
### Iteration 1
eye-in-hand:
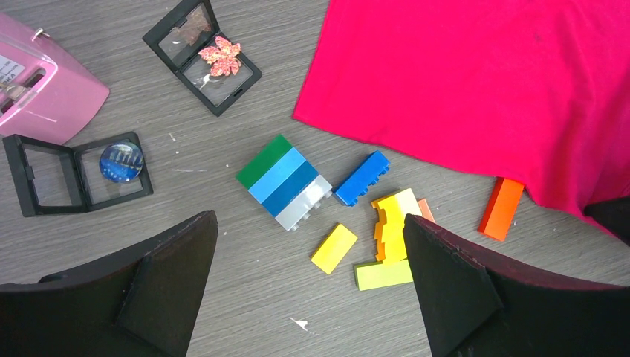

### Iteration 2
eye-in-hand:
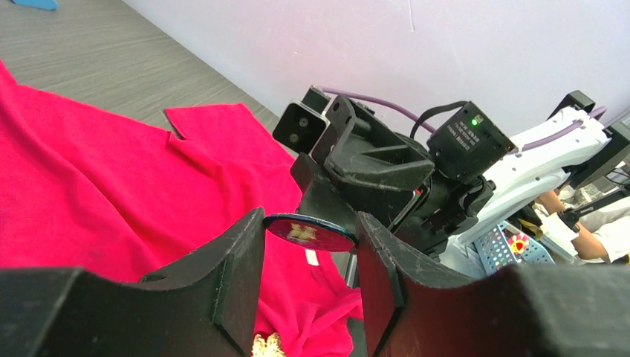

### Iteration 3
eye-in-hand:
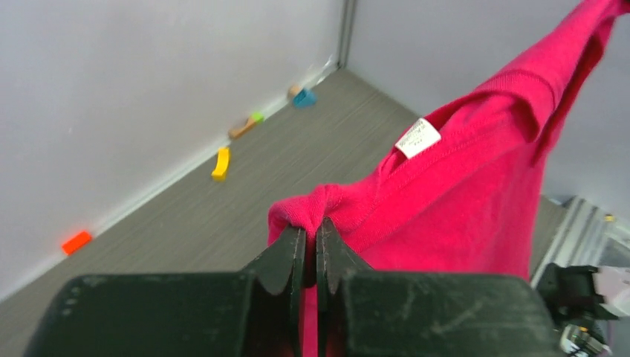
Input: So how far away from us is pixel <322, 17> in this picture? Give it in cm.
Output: 83.6 cm
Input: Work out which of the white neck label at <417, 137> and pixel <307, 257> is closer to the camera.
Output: Pixel <307, 257>
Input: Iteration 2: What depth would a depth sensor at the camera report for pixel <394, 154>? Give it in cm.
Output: 21.3 cm
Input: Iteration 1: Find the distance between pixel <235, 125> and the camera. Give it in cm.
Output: 35.5 cm
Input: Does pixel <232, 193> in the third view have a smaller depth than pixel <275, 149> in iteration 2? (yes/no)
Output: No
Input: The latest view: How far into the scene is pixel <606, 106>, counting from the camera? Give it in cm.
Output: 60.6 cm
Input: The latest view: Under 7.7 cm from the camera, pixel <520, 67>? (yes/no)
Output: No
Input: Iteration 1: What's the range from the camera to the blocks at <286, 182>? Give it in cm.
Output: 32.3 cm
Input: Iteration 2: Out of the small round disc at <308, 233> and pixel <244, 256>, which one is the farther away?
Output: The small round disc at <308, 233>
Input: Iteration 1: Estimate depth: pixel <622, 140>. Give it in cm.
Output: 38.5 cm
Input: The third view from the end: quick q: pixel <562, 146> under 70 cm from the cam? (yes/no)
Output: Yes
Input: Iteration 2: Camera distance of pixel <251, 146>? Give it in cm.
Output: 59.5 cm
